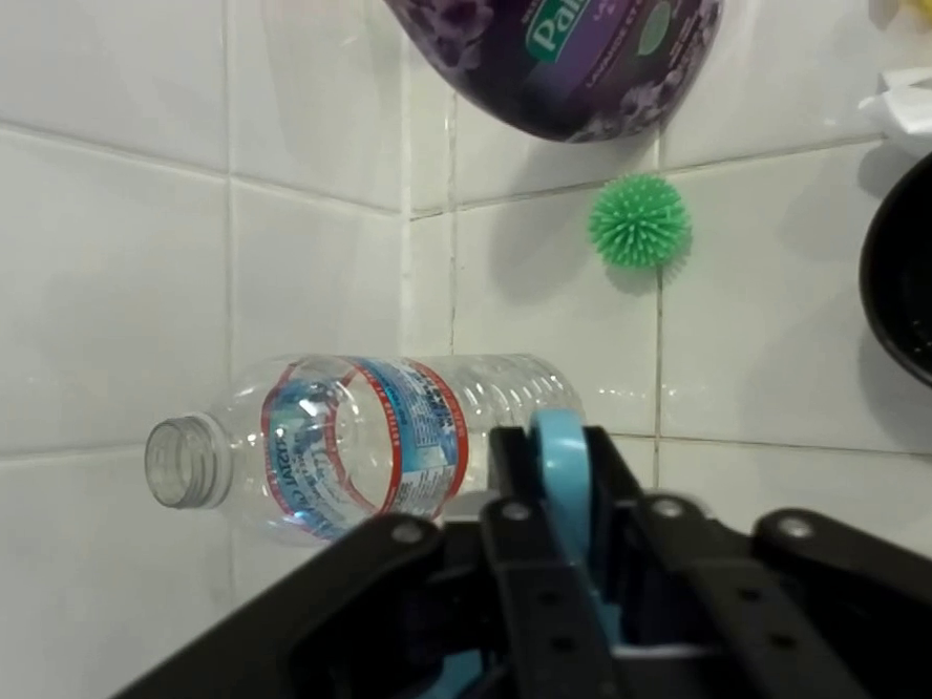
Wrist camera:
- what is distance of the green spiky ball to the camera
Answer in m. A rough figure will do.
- 0.30 m
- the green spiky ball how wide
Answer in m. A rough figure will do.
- 0.04 m
